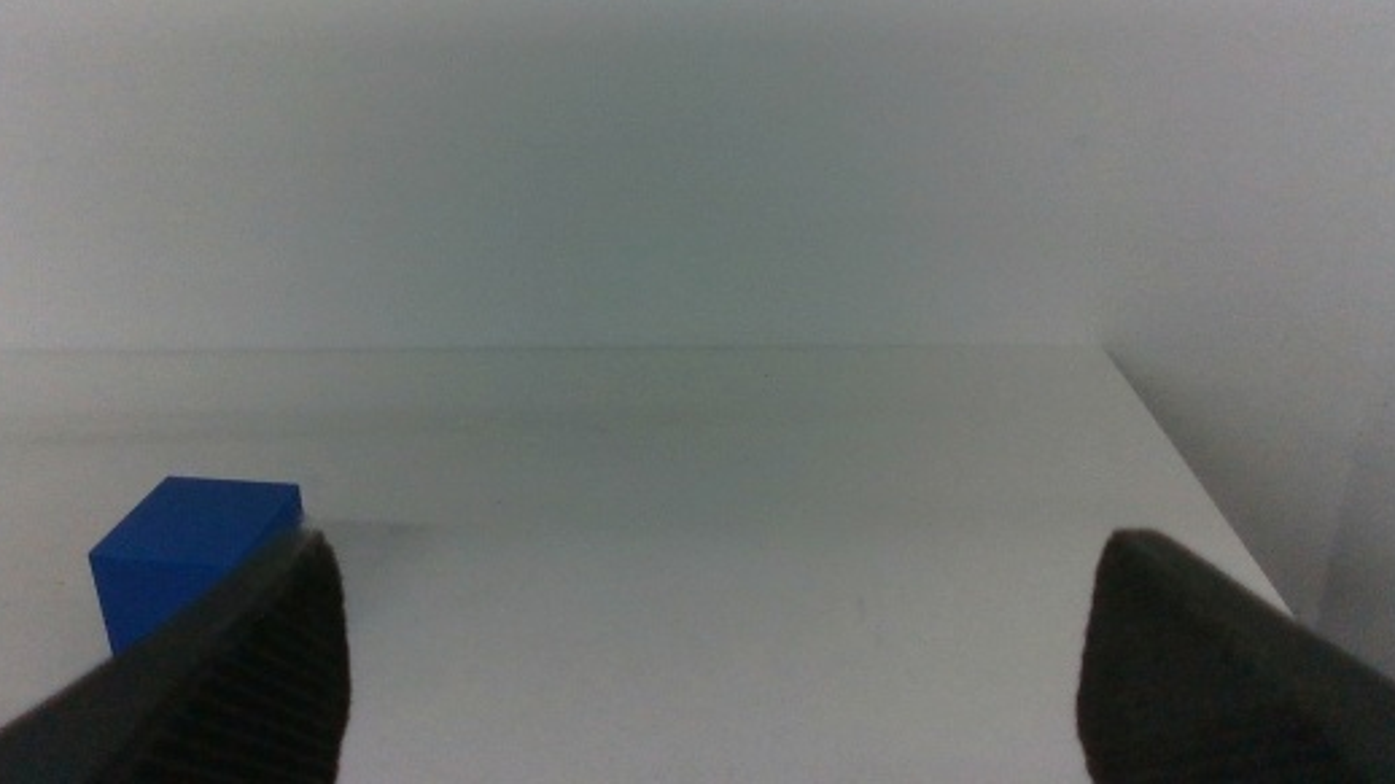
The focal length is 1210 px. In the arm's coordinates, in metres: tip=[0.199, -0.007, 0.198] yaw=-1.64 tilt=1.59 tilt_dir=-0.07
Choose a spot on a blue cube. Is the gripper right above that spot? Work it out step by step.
Blue cube: at (189, 561)
Going straight down, the gripper lands: below the picture
Error right in the picture ≈ -0.158 m
Error up in the picture ≈ 0.237 m
Picture right, in the arm's axes = (cos(yaw), sin(yaw)) = (cos(-1.64), sin(-1.64)) = (-0.069, -0.998)
Picture up, in the arm's axes = (-sin(yaw), cos(yaw)) = (0.998, -0.069)
Move = error right × picture right + error up × picture up = -0.158 × (-0.069, -0.998) + 0.237 × (0.998, -0.069) = (0.247, 0.141) m
Target = tip + move = (0.199, -0.007) + (0.247, 0.141) = (0.446, 0.134) m
Distance to move = √(0.247² + 0.141²) = 0.284 m
Lined up (within 0.02 m)? 0.284 ≥ 0.02, so no
